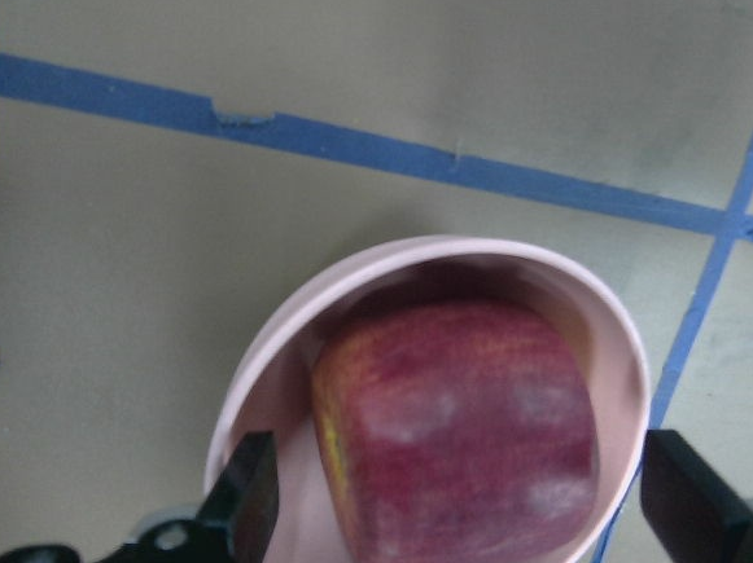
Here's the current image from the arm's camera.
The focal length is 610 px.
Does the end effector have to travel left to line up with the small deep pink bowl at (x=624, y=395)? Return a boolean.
false
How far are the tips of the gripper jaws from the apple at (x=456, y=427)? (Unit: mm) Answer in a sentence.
The gap from the gripper tips to the apple at (x=456, y=427) is around 23 millimeters.
